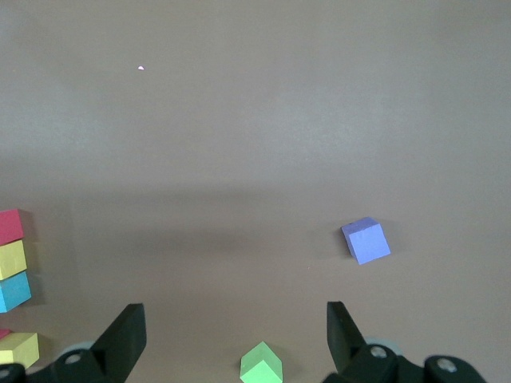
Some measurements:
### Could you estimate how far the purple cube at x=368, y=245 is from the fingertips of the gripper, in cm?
43.0 centimetres.

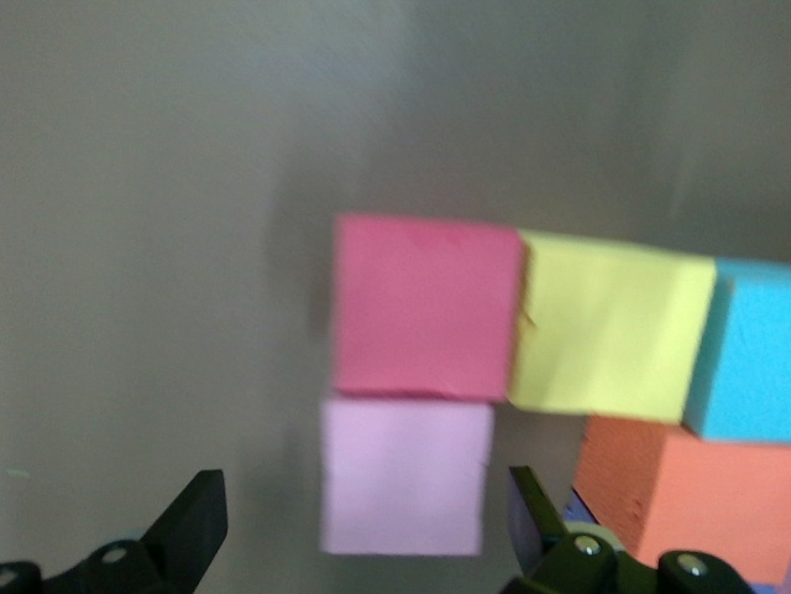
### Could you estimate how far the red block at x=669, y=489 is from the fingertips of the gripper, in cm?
11.4 centimetres.

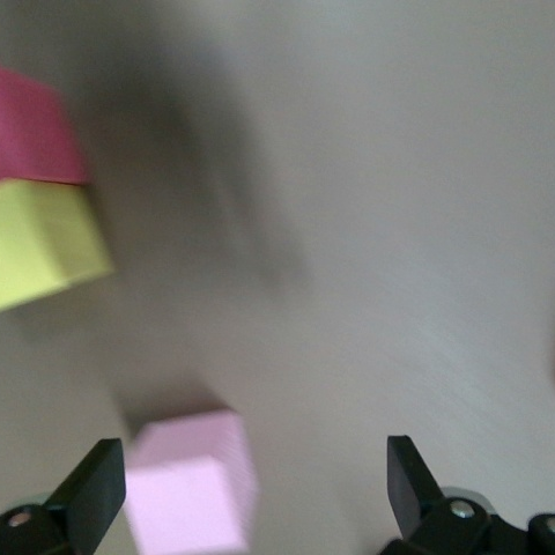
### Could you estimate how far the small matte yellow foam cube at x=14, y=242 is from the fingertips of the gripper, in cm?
17.2 centimetres.

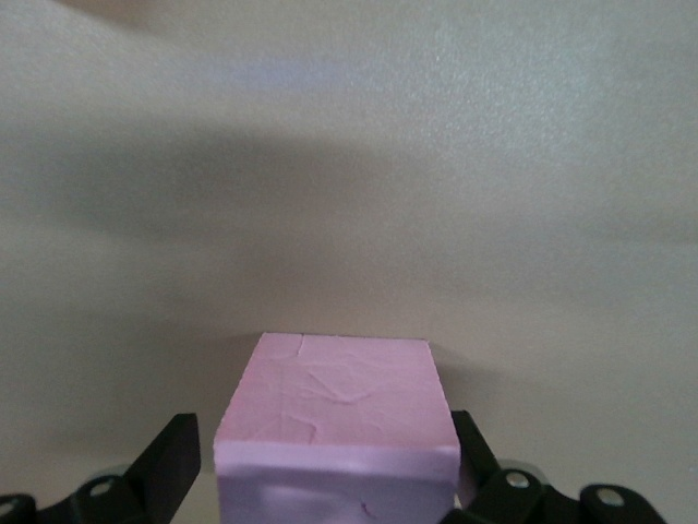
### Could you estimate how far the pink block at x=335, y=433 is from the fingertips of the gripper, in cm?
5.7 centimetres.

